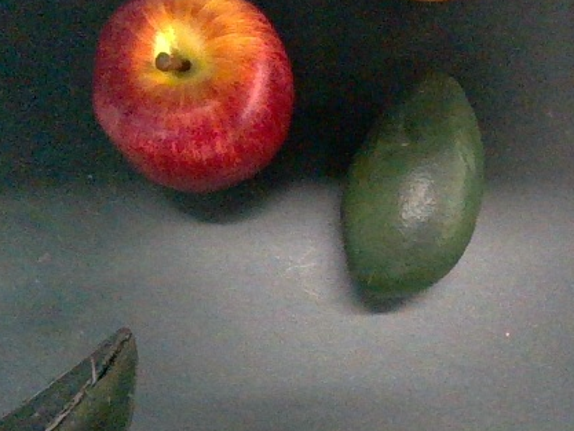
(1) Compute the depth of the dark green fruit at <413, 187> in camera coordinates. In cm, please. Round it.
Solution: Close to 20 cm.
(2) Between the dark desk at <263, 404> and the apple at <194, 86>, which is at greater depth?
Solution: Looks like the dark desk.
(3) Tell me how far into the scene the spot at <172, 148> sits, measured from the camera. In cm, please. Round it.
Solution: Approximately 20 cm.
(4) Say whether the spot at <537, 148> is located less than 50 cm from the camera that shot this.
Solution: Yes
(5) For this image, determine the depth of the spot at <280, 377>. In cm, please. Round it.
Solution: 24 cm, roughly.
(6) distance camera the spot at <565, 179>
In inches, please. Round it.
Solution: 10 in.
